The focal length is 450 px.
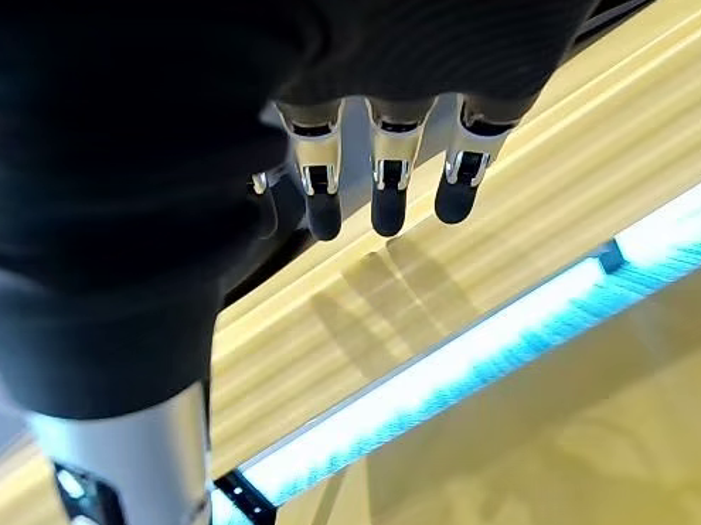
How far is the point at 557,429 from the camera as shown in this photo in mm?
428

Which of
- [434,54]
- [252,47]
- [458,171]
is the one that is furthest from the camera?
[458,171]

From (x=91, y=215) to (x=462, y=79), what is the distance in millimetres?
67

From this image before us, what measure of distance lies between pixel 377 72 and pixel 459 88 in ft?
0.06

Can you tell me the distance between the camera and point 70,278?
0.06m

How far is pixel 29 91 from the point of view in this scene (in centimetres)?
5.0

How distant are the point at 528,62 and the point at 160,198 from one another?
0.224ft

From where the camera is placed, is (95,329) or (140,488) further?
(140,488)

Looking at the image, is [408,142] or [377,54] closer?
[377,54]

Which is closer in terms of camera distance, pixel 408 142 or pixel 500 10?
pixel 500 10

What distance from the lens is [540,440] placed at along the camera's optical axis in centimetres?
42.9

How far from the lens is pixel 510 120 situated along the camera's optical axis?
0.459ft

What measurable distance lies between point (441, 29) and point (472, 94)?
2.2 cm

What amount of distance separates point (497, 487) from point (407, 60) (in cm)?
44.5

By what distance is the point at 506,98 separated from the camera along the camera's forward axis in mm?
95

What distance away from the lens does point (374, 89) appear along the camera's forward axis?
85 millimetres

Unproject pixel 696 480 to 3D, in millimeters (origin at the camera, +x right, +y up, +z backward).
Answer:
(245, -154, -298)

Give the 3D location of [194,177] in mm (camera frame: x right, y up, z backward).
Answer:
(-21, 11, -62)

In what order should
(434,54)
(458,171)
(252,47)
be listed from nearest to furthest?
(252,47) → (434,54) → (458,171)

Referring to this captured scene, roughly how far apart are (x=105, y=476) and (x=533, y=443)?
437 millimetres

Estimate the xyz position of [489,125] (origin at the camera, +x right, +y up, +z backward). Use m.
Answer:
(0.044, 0.043, -0.145)

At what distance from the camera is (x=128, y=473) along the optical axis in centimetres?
8.9

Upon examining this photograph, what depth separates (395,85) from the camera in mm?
85
